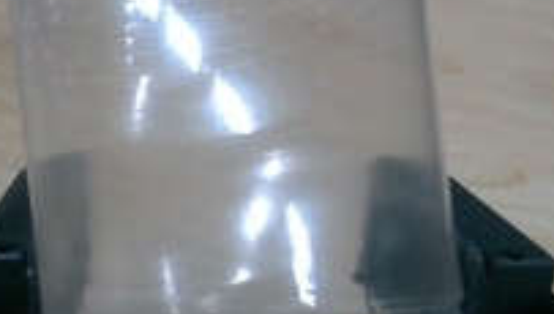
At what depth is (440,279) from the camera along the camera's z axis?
0.08m

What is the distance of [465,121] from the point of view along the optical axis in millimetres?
260

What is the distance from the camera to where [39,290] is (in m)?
0.07

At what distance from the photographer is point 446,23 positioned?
30.9 cm

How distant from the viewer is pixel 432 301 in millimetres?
79

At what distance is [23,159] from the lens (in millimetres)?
197

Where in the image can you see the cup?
[233,121]

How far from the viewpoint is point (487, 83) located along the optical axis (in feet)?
0.92

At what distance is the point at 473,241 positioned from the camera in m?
0.08
